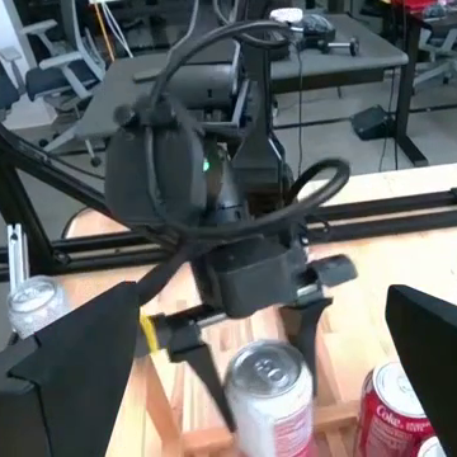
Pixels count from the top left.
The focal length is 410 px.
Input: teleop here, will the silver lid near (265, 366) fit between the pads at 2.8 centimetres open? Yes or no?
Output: no
